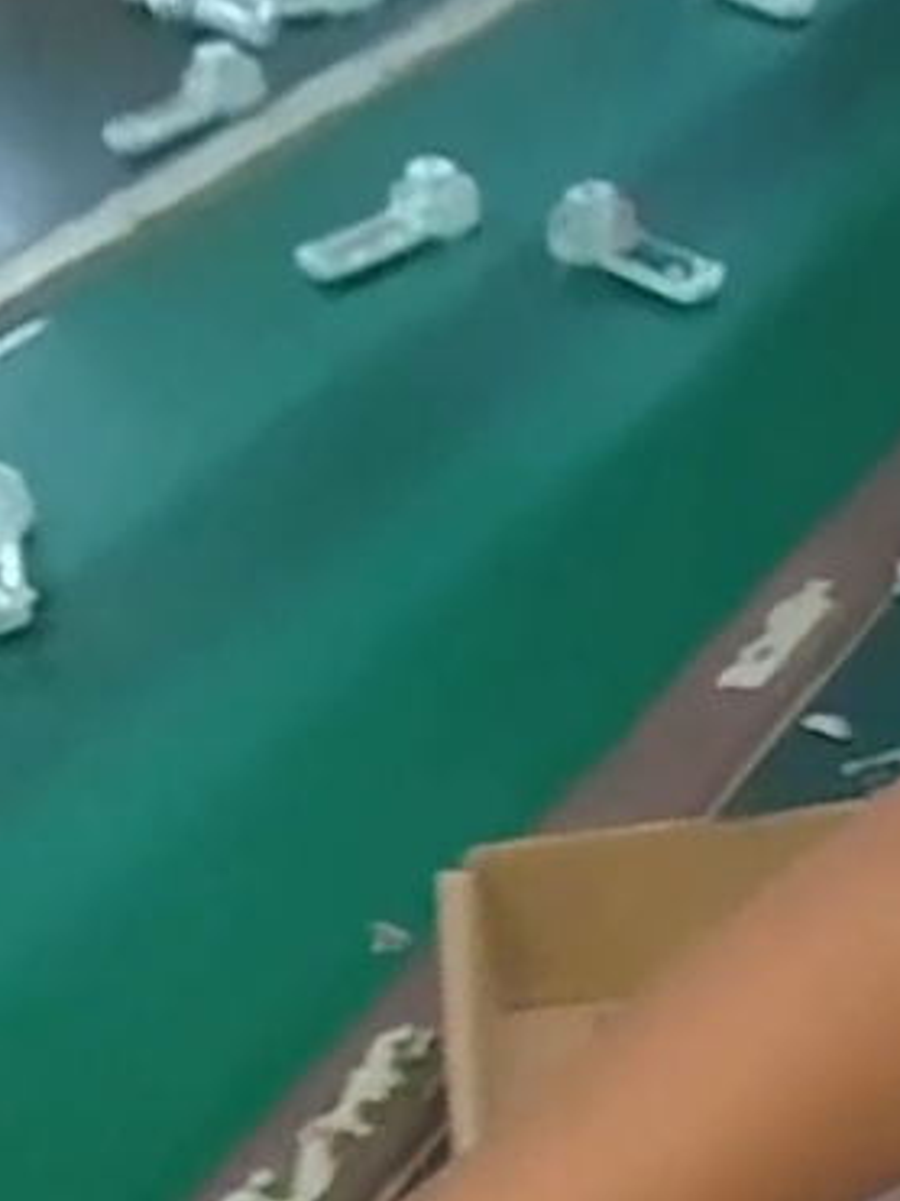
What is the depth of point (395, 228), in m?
0.820
